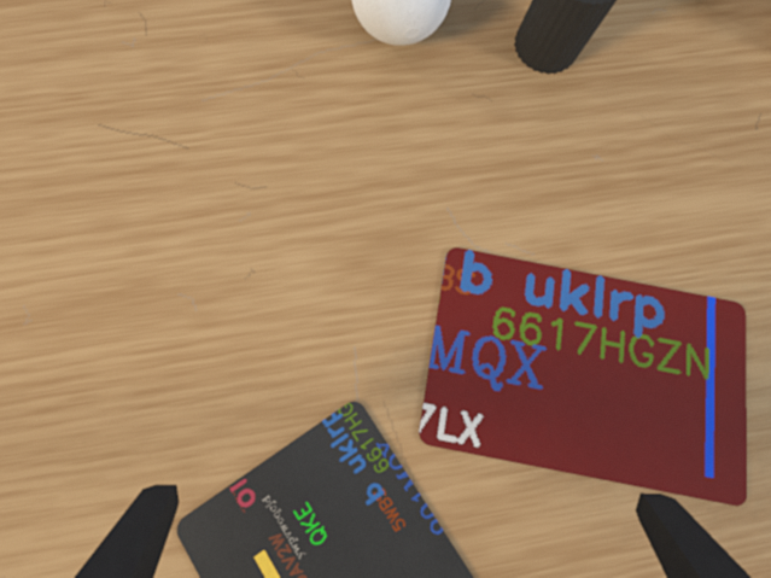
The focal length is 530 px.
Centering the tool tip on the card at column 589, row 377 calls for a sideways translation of 52 mm right.
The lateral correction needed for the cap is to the right.
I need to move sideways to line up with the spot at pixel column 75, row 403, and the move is 82 mm left.
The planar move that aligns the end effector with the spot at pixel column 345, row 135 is 14 mm left and 52 mm up.
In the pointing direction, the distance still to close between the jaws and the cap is 81 mm.
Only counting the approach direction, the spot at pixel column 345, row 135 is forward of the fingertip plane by 86 mm.
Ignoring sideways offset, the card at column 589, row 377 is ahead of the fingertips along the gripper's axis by 44 mm.
